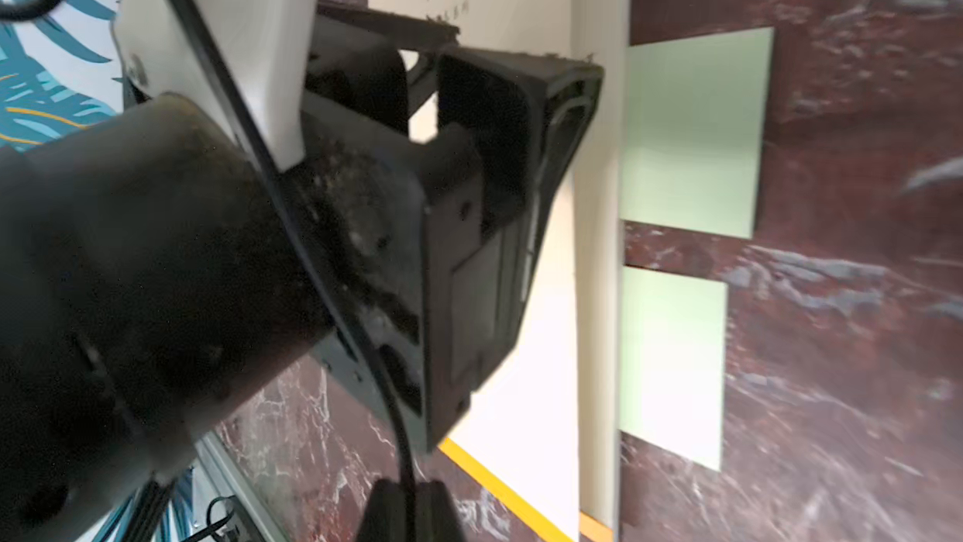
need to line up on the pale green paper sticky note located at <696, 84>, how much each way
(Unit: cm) Right 8.3 centimetres, up 5.0 centimetres
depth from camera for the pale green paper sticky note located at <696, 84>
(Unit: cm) 15.2 centimetres
